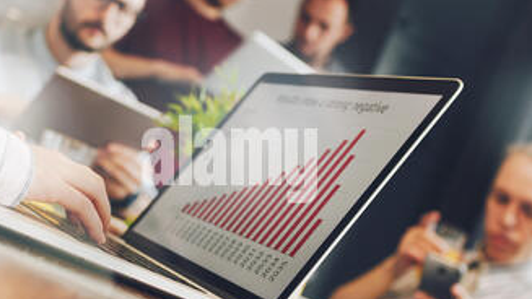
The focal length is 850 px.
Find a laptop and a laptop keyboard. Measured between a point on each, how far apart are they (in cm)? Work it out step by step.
Laptop: at (266, 205), depth: about 80.1 cm
Laptop keyboard: at (106, 246), depth: about 75.8 cm
Offset in the image plane: about 14.8 cm
Depth offset = 80.1 - 75.8 = 4.3 cm
Total distance = sqrt(offset in the image plane^2 + depth offset^2) = sqrt(14.8^2 + 4.3^2) = 15.4 cm
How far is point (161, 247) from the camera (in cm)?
84.7
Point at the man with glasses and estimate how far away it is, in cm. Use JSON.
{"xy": [41, 49], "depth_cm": 155.7}
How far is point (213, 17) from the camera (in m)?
1.982
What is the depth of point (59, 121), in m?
1.186
